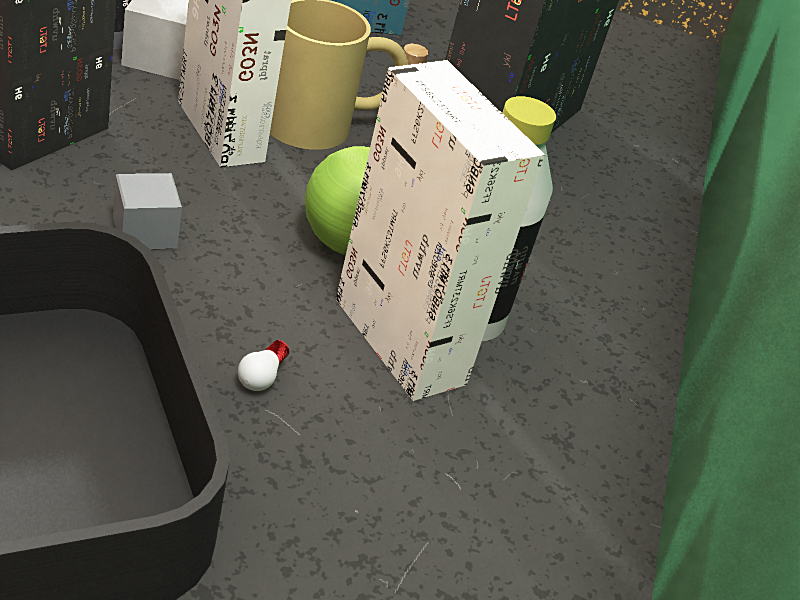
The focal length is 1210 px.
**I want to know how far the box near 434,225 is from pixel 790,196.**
That's roughly 7.4 in.

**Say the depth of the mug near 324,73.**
It's about 33.5 in away.

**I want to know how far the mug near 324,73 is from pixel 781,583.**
Somewhere around 20.9 in.

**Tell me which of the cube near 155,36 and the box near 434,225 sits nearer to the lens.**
The box is closer to the camera.

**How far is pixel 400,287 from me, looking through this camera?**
It's roughly 27.4 in from the lens.

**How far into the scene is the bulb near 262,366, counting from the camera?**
Somewhere near 26.7 in.

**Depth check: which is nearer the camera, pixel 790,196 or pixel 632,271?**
Pixel 790,196 is in front.

